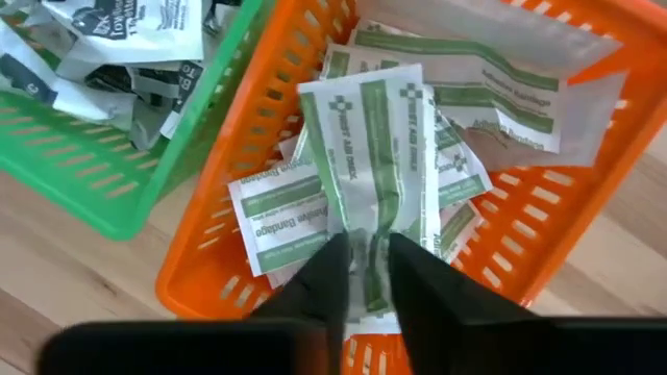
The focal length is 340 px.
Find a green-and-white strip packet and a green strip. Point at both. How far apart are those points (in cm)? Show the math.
Green-and-white strip packet: pixel (498, 98), depth ≈ 12.0 cm
Green strip: pixel (401, 43), depth ≈ 13.2 cm
Difference across the image ≈ 4.1 cm
Depth difference = 13.2 - 12.0 = 1.2 cm
Straight-line distance = sqrt(difference across the image^2 + depth difference^2) = sqrt(4.1^2 + 1.2^2) = 4.3 cm
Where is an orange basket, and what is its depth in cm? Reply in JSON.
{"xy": [540, 207], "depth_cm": 11.6}
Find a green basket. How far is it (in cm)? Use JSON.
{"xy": [70, 156], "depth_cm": 13.0}
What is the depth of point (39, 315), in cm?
19.4
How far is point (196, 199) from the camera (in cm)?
11.1
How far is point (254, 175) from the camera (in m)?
0.121
